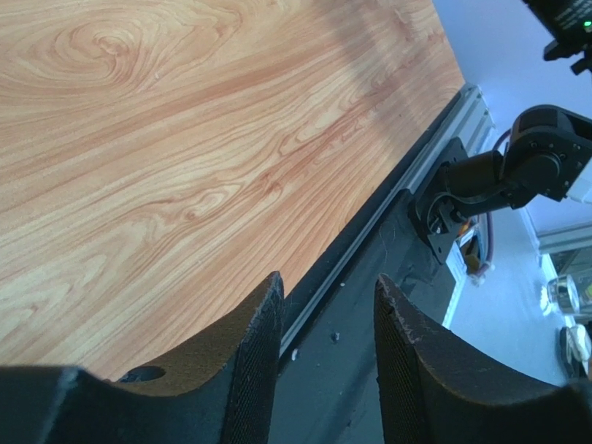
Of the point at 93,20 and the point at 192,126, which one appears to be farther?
the point at 192,126

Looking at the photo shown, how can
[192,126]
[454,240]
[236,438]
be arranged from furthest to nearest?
[454,240], [192,126], [236,438]

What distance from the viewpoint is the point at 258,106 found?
0.317 metres

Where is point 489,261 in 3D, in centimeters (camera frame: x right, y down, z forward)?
(23.5, 4.8, 55.8)

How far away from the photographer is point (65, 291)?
19.7 centimetres

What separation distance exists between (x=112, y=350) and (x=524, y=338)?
57.7 cm

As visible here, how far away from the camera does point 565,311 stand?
740mm

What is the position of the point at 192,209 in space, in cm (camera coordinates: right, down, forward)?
(-5.4, -0.6, 25.5)

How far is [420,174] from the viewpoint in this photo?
489 millimetres

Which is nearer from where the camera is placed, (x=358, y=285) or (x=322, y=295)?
(x=322, y=295)

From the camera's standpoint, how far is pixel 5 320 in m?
0.179

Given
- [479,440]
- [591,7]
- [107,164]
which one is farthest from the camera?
[591,7]

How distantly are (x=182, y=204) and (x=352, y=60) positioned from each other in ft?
0.841

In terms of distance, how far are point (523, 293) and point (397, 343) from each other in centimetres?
65.6

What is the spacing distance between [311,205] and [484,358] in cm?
25.5

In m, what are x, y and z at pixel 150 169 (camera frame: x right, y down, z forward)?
(-0.072, -0.026, 0.241)

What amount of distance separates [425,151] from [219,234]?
0.320 m

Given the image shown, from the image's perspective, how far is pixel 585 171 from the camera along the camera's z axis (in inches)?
16.03

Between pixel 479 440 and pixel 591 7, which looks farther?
pixel 591 7

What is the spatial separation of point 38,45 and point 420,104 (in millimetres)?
419

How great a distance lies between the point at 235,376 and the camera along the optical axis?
7.5 cm

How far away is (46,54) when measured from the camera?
215 millimetres

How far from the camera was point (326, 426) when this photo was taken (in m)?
0.287
